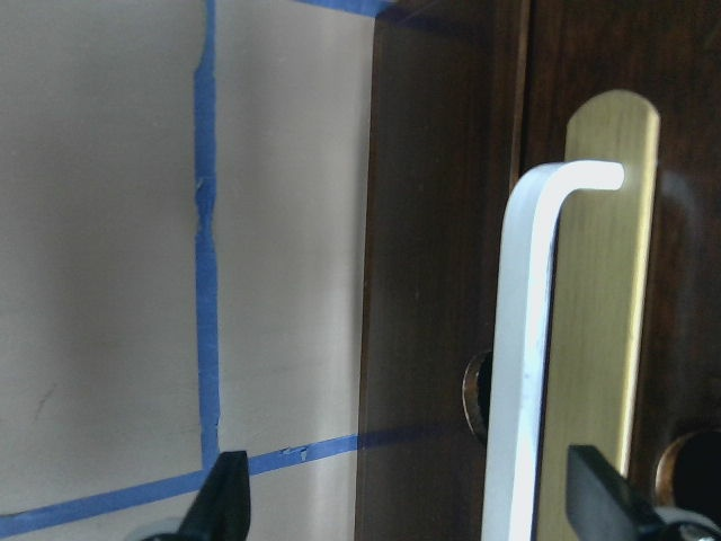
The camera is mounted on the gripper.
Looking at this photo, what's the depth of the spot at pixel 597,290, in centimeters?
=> About 14.8 centimeters.
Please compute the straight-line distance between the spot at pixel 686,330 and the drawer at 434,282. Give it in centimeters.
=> About 11.5 centimeters.
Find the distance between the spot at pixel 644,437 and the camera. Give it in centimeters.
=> About 14.5 centimeters.
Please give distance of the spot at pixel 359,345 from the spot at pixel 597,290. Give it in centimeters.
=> About 16.7 centimeters.
